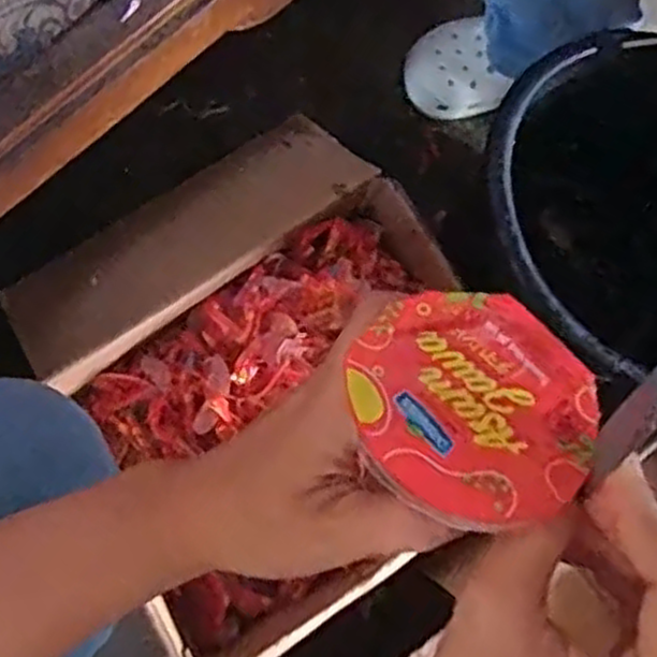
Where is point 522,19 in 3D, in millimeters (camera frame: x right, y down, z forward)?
(185, -299, 765)

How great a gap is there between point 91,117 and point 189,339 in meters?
0.233

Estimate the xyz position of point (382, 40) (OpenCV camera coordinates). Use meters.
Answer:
(0.061, -0.321, 0.861)

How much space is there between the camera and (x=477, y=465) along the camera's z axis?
258 millimetres

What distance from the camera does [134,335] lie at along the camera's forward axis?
0.639 metres

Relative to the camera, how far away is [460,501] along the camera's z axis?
0.842 ft

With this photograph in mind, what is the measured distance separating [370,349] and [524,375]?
48 mm

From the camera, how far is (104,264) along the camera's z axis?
659mm

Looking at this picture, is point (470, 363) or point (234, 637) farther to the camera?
point (234, 637)

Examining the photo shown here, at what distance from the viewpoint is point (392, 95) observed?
2.934 ft

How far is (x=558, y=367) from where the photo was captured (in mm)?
276

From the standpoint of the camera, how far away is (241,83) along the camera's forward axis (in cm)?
82.2

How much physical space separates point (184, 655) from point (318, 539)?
1.254 feet

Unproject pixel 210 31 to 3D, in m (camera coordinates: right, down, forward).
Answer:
(-0.089, -0.230, 0.580)

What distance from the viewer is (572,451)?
0.867ft

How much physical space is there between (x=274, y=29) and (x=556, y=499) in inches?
26.41

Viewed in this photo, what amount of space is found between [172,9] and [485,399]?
1.242 ft

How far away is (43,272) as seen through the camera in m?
0.663

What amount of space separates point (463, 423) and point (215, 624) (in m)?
0.478
